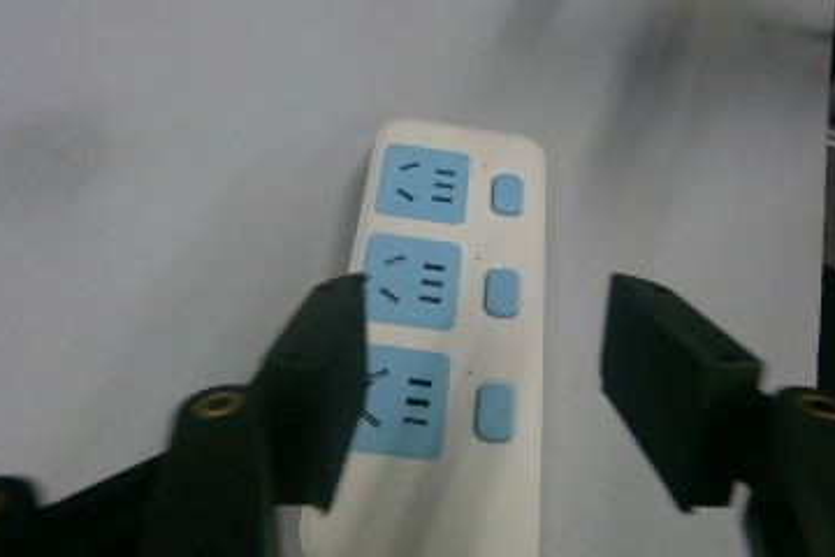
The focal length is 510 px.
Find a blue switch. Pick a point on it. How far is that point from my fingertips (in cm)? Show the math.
Where the fingertips would meet: at (483, 312), depth: about 11.4 cm
Blue switch: at (497, 400), depth: about 16.4 cm
Ahead = object depth - fingertip depth = 16.4 - 11.4 = 5.0 cm
Right of the fingertips: about 0.9 cm
Down from the fingertips: about 3.2 cm
Distance = sqrt(ahead^2 + right^2 + down^2) = sqrt(5.0^2 + 0.9^2 + 3.2^2) = 6.0 cm
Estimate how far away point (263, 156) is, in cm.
23.1
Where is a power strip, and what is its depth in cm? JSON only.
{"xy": [439, 486], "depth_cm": 15.3}
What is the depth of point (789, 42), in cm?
29.4
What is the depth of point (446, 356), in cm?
16.9
